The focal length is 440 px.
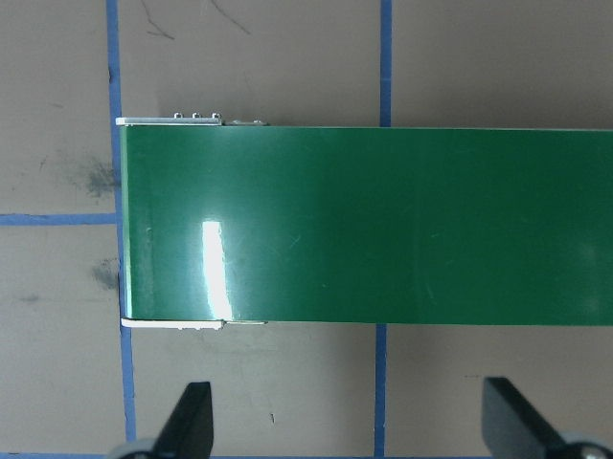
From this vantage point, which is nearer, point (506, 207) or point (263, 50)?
point (506, 207)

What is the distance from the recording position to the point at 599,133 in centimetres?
33.3

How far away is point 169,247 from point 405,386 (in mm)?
255

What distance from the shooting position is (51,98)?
0.399 m

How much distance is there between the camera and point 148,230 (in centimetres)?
34.2

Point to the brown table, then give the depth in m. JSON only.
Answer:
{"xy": [57, 115], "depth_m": 0.400}

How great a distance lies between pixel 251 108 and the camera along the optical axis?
398 millimetres

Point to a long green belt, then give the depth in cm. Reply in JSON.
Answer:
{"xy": [369, 225], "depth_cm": 34.1}

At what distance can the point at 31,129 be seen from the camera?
0.402m

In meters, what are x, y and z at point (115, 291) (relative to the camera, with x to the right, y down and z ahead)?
(-0.185, 0.061, 0.416)

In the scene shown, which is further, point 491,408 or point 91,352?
point 91,352

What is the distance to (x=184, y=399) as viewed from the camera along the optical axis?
0.431ft

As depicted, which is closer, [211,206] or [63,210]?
[211,206]

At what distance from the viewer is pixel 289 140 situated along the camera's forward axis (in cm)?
33.6

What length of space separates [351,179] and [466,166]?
8.8cm

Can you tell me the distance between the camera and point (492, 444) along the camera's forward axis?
0.137 metres

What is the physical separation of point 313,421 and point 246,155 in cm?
26.3

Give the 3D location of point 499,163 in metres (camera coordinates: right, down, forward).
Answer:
(0.142, -0.048, 0.335)
